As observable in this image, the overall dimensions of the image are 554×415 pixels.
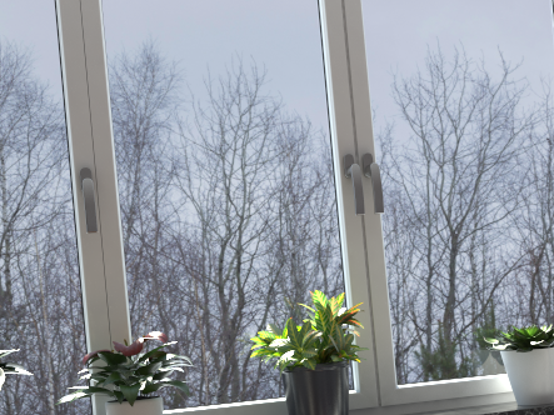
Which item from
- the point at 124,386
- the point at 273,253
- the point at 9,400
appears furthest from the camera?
the point at 273,253

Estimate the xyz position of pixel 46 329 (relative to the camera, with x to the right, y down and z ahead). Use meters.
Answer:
(-0.63, 0.34, 3.08)

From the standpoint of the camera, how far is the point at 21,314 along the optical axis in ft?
10.1

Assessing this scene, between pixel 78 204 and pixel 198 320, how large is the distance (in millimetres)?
465

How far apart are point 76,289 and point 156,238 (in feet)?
0.87

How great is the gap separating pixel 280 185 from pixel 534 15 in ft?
3.23

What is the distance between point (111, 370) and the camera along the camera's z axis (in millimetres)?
2894

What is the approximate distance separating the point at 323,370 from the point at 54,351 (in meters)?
0.75

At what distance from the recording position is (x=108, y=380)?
2807mm

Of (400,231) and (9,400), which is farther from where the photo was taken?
(400,231)

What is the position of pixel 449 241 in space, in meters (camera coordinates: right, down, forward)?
(0.52, 0.10, 3.35)

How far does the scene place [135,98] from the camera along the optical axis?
3209 millimetres

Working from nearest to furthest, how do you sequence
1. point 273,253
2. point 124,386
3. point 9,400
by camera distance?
point 124,386
point 9,400
point 273,253

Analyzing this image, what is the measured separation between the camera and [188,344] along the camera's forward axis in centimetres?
315

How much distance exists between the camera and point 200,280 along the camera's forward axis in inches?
125

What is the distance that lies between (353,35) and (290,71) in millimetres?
214

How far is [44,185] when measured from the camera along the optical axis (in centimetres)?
313

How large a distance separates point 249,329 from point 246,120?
61 cm

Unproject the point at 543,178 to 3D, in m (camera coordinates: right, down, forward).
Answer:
(0.83, -0.09, 3.44)

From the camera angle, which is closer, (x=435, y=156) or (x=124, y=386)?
(x=124, y=386)

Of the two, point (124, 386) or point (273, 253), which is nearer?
point (124, 386)

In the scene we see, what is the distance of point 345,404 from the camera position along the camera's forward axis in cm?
299

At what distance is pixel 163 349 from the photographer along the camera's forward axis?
314 cm
